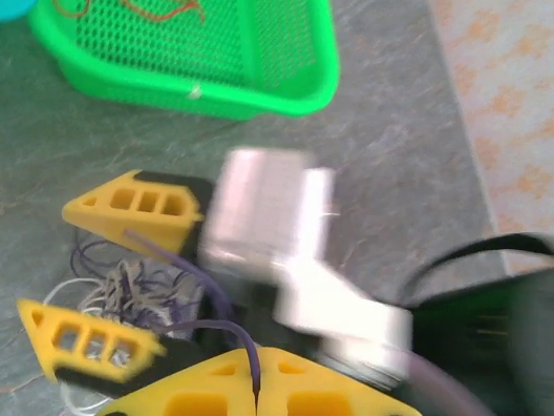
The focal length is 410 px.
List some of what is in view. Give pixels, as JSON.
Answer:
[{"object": "dark strand", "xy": [219, 325]}]

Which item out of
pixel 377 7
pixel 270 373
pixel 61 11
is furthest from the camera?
pixel 377 7

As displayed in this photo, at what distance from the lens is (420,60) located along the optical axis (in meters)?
0.66

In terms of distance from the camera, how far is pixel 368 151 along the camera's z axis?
0.54m

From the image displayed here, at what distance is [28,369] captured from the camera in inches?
10.94

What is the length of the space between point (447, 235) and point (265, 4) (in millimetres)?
387

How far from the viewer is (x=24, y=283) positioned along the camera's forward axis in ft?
0.95

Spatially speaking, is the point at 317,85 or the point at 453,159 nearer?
the point at 317,85

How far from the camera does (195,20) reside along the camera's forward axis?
427mm

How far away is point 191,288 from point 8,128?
0.19 m

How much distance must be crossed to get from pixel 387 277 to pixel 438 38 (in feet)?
1.46

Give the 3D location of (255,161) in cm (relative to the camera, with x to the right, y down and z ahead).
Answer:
(-0.6, -1.3, 12.0)

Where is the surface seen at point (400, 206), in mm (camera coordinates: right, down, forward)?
(160, -2, 549)

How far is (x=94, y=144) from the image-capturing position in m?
0.34

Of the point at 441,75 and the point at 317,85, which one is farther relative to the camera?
the point at 441,75

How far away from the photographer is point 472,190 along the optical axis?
0.66 m

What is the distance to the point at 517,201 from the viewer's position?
2.357 ft
